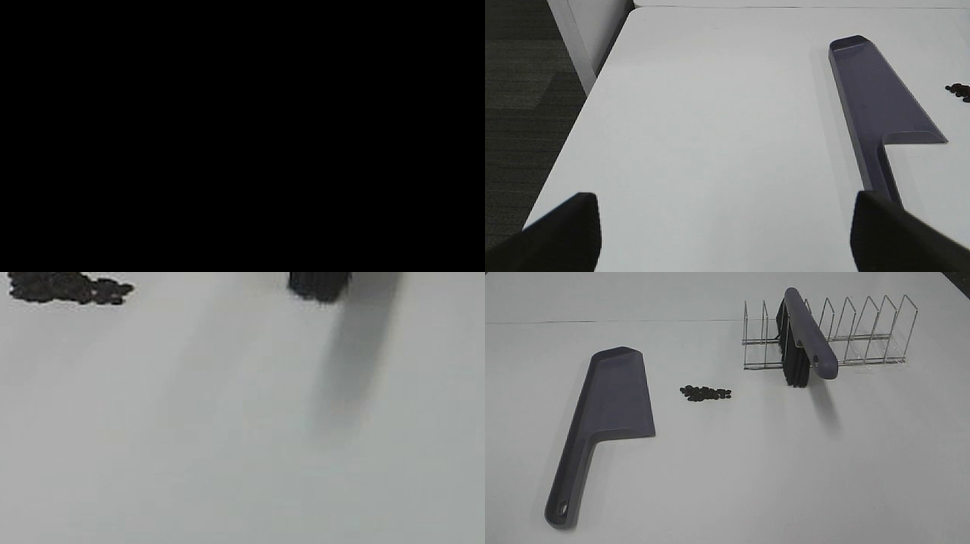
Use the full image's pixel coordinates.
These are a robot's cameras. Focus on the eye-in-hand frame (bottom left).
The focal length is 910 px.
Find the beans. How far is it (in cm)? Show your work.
Location: (70, 285)
Endpoints: (9, 280), (128, 284)
Span in the image = sqrt((128 - 9)^2 + (284 - 280)^2) = 119 px
Real span ≈ 7.6 cm
Depth = focal length * real span / span in the image = 910 * 7.6 / 119 = 58.1 cm
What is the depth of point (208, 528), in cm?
44.3
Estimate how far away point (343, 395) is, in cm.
49.7
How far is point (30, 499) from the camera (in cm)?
46.1
